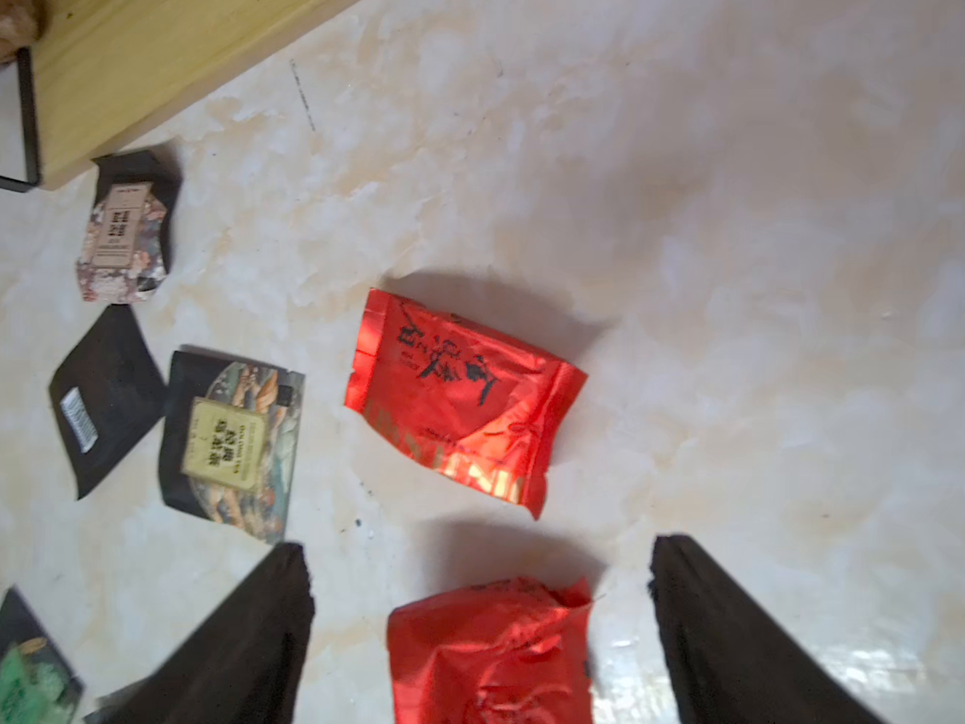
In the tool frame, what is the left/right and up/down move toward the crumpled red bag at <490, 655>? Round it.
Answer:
0 in right and 4 in down in the gripper frame.
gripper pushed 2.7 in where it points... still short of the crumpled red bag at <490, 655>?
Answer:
no
